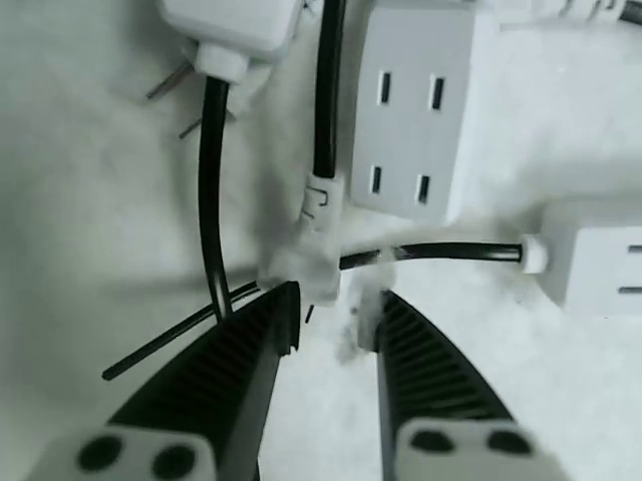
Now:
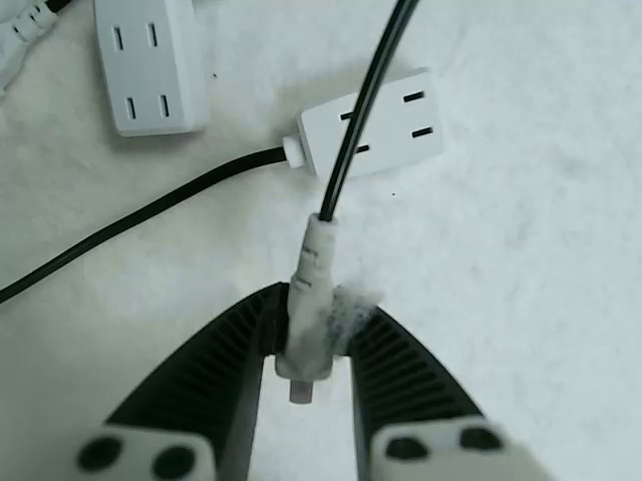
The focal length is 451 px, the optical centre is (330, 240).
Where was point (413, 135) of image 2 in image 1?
out of view
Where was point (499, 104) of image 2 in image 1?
out of view
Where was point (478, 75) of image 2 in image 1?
out of view
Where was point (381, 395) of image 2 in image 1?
on the gripper
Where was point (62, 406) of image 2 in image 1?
hidden
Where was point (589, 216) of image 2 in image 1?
out of view
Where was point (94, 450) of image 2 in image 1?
on the gripper
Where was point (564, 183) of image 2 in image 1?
out of view
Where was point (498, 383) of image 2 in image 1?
out of view
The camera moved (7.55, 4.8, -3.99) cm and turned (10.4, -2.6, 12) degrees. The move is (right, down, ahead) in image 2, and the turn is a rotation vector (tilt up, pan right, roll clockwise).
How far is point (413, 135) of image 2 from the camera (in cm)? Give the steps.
In image 1: out of view, so can't triangulate
Estimated depth ≈ 15.3 cm
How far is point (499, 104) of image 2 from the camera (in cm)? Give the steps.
In image 1: out of view, so can't triangulate
Estimated depth ≈ 16.9 cm
